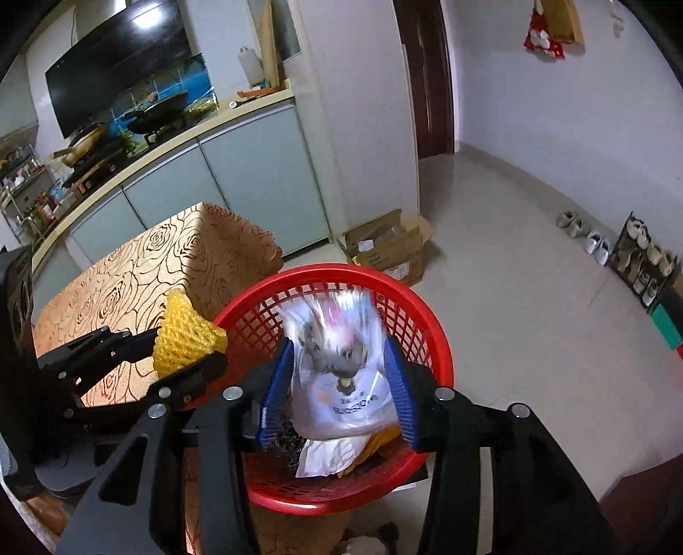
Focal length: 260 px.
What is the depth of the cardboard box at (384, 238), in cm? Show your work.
True span ≈ 27.6 cm
Opposite edges: (354, 227), (422, 253)
Apparent span = √((422 − 354)² + (253 − 227)²) = 73 px
Distance = focal length × true span / apparent span = 260 × 27.6 / 73 = 98.3 cm
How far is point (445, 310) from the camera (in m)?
0.954
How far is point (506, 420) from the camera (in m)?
0.063
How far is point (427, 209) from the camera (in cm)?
139.2
